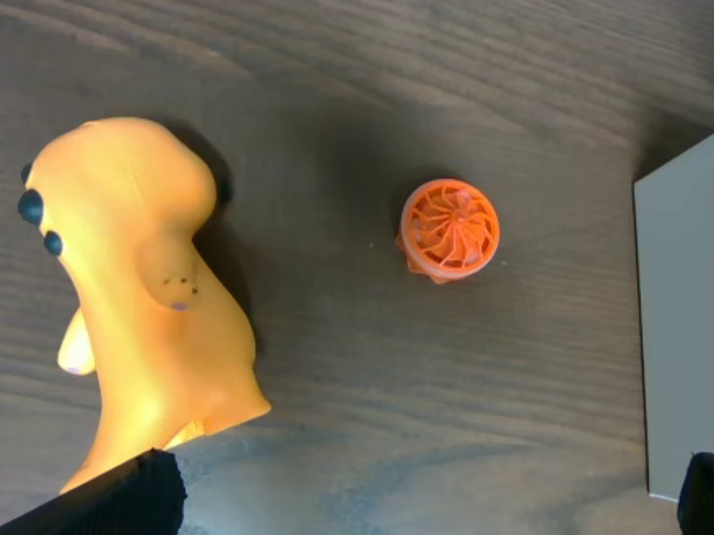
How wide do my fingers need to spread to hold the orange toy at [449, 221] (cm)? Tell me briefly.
Close to 5.2 centimetres.
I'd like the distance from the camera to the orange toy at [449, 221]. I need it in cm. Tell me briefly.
Roughly 26.6 centimetres from the viewpoint.
